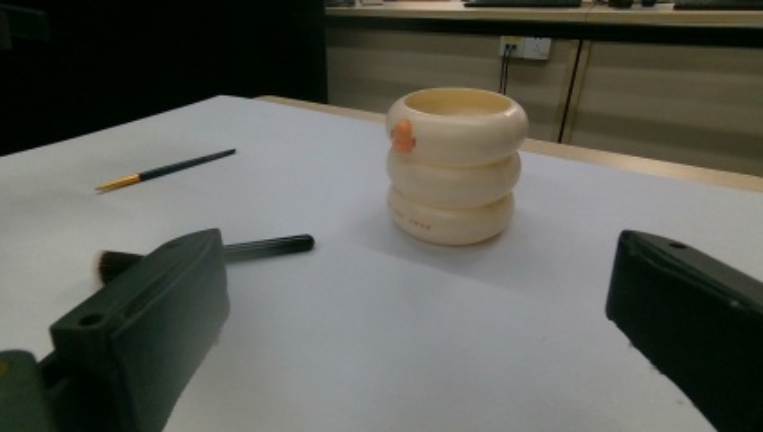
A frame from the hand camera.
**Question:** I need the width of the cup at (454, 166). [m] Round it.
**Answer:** 0.10 metres

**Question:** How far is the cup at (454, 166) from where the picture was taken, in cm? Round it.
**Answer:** 26 centimetres

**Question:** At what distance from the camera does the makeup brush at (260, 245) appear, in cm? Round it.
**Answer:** 29 centimetres

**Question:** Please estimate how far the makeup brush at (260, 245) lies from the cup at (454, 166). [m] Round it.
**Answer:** 0.15 metres

